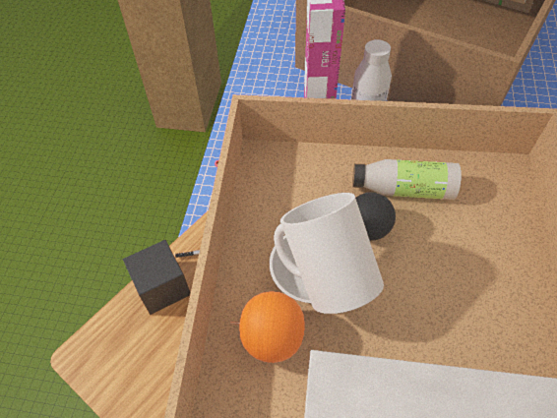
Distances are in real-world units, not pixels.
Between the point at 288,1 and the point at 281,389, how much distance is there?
680 mm

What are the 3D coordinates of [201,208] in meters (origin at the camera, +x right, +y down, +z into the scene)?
(-0.099, -0.001, 0.636)

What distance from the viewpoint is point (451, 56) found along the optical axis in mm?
642

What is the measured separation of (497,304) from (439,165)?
0.570 ft

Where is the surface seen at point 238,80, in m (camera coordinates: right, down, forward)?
(-0.062, -0.198, 0.779)

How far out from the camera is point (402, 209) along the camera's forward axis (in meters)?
0.626

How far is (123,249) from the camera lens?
1676 mm

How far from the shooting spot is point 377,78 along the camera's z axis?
0.623 meters

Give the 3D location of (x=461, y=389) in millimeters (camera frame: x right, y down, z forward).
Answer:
(156, 156, 425)

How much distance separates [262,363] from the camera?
513 mm

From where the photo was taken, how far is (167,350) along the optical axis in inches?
20.63

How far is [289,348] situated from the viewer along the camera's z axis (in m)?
0.473

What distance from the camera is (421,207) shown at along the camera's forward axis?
0.628 meters

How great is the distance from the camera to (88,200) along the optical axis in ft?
5.916

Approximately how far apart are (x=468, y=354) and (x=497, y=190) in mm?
229
